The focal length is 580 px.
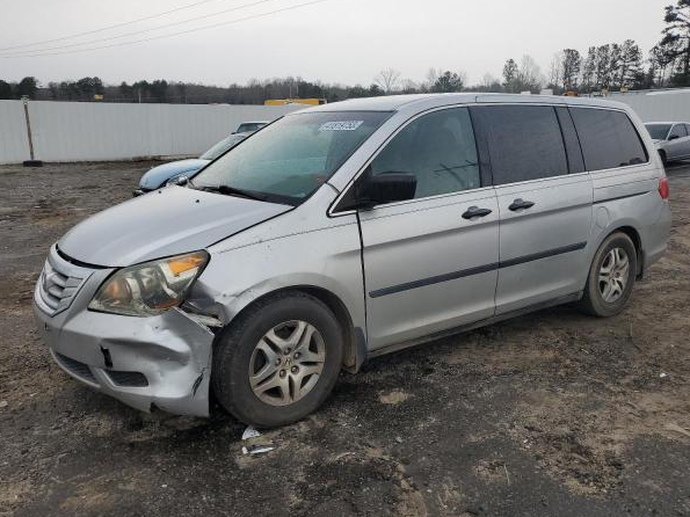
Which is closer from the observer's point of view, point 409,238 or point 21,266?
point 409,238

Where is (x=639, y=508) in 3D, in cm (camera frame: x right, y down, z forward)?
(133, 113, 261)

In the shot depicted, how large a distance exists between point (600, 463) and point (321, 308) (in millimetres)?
1652

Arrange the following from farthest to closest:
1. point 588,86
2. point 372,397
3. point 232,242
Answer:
point 588,86 > point 372,397 > point 232,242

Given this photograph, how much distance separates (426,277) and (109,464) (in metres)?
2.05

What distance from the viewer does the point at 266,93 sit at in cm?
6191

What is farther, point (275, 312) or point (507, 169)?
point (507, 169)

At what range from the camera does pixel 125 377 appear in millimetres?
2977

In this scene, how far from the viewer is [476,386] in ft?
12.5

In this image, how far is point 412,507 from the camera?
2.63 m

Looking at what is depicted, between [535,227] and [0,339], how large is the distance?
4229 millimetres

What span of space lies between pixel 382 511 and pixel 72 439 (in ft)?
5.80

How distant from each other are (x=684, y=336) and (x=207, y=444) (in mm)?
3819

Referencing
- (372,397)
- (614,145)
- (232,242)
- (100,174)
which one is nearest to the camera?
(232,242)

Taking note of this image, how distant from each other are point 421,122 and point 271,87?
62.2 m

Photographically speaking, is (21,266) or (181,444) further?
(21,266)

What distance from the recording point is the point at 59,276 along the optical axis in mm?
3190

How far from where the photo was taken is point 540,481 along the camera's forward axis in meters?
2.81

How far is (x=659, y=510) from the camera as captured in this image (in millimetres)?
2593

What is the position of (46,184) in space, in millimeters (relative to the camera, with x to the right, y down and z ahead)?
(-8187, -2023, 16170)

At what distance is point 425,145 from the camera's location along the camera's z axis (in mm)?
3764

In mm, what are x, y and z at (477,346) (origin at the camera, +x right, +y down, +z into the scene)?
(1020, 675, 4475)

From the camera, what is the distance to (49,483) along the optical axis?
284cm
